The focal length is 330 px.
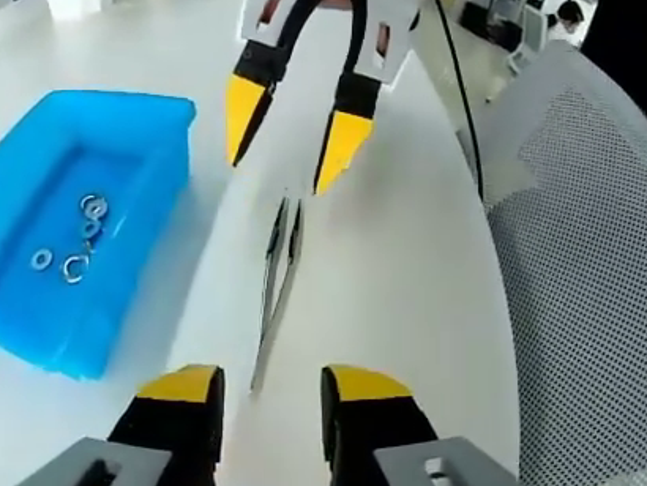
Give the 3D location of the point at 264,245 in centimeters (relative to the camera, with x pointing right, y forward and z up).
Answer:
(-3.4, 19.3, -0.1)

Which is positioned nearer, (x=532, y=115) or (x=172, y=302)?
(x=172, y=302)

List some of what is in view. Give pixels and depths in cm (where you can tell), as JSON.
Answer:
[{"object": "grey mesh chair", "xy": [611, 313]}, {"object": "tweezers", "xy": [272, 291], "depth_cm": 17.7}]

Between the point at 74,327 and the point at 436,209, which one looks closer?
the point at 74,327

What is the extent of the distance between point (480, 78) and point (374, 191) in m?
3.240

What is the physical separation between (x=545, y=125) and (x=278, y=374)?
12.04 inches

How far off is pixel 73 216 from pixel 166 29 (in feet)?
1.154

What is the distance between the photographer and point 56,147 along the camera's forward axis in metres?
0.177

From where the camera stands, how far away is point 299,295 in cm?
17.9

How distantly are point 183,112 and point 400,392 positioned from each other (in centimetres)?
18.2

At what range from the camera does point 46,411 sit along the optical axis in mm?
104

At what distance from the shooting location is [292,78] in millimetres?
319

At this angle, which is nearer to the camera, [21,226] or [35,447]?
[35,447]

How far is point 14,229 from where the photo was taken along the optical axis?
14.5 centimetres

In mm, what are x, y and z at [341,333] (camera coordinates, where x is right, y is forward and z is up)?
(10, 172, -48)

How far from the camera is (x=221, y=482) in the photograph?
11.5cm

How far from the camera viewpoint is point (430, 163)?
0.278 metres

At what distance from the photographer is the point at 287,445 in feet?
0.435
